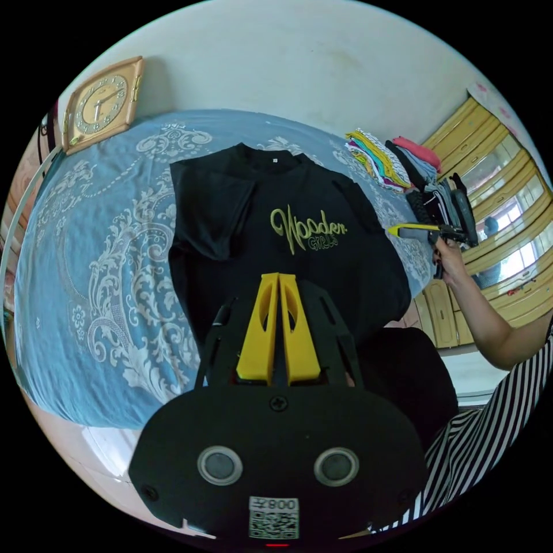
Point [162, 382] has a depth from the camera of 15.2 centimeters.
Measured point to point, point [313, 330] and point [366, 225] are 42.3 centimeters apart.
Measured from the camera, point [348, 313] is 28.4 centimeters away.
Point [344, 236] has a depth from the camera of 34.5 centimeters.
